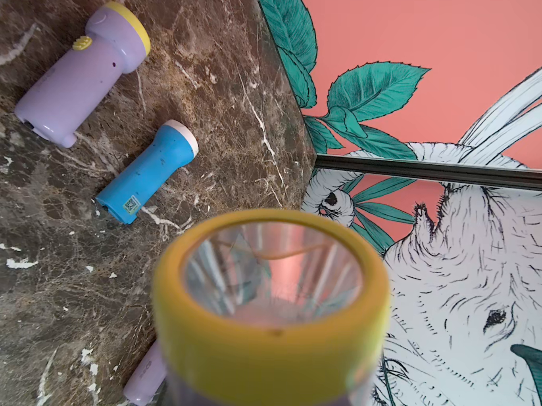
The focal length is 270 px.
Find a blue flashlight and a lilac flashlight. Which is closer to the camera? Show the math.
Blue flashlight: at (172, 151), depth ≈ 29.4 cm
Lilac flashlight: at (58, 103), depth ≈ 20.3 cm
Comparison: 20.3 < 29.4
Answer: lilac flashlight
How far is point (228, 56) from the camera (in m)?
0.40
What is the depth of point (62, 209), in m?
0.24
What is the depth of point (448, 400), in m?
0.56
